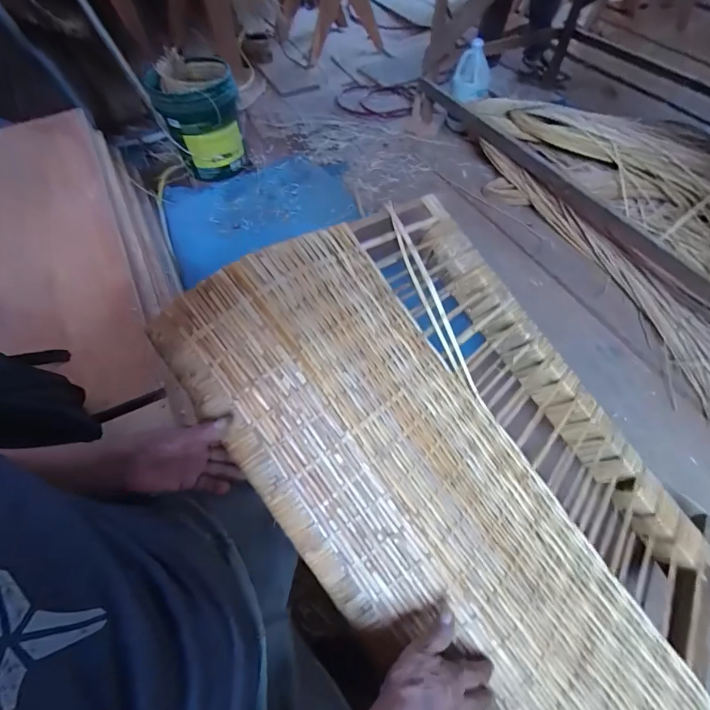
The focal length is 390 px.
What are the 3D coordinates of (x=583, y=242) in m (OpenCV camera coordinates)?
(0.747, -0.367, 1.281)

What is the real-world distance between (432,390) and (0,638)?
1.519ft

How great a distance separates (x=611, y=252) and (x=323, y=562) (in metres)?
1.258

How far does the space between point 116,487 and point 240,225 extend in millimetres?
1110

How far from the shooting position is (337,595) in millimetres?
460

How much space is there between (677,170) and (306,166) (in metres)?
1.257

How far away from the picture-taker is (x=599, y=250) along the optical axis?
124.1cm

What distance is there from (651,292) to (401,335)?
971 millimetres

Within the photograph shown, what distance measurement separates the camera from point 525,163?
53.44 inches

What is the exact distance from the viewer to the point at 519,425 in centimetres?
77.1

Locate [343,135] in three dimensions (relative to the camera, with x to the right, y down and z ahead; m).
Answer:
(-0.050, -0.984, 1.760)

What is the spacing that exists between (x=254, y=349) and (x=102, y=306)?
0.497 m

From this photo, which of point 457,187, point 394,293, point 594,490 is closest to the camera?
point 394,293

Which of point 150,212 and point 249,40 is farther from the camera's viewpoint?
point 249,40

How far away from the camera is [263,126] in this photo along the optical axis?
1.833 metres

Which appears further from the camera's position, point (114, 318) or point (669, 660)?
point (114, 318)

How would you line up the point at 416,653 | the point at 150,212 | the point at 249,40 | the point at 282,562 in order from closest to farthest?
the point at 416,653 → the point at 282,562 → the point at 150,212 → the point at 249,40

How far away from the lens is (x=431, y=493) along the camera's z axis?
1.579 feet

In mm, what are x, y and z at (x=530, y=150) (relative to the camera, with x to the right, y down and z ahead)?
(622, -724, 1390)

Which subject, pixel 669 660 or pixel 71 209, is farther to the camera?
pixel 71 209

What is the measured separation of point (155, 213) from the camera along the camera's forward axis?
131.9 centimetres

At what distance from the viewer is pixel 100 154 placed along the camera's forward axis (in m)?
1.227

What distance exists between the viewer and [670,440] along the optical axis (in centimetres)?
92.2
